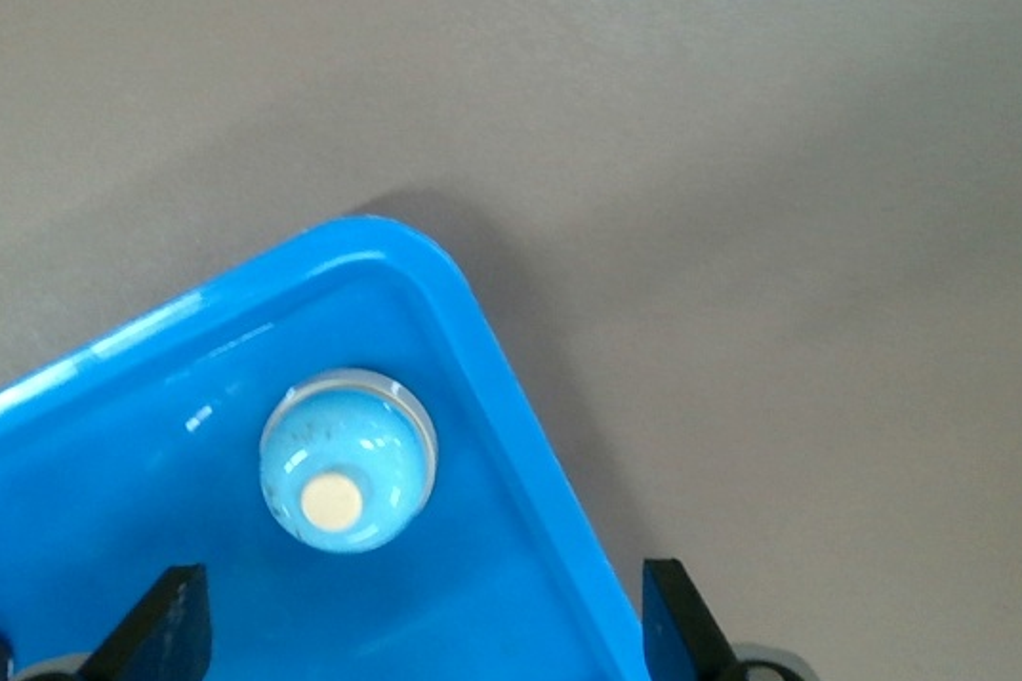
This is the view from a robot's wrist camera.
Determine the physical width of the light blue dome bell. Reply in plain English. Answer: Width-wise, the light blue dome bell comes in at 2.4 inches.
